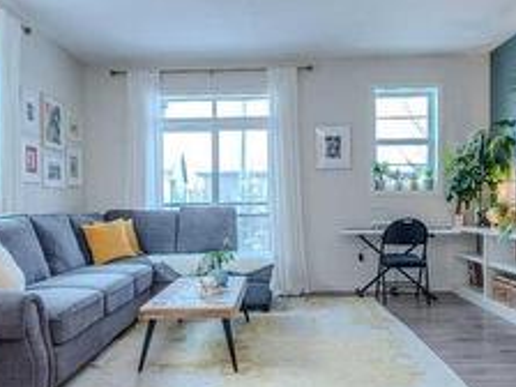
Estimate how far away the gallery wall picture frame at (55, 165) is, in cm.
497.3
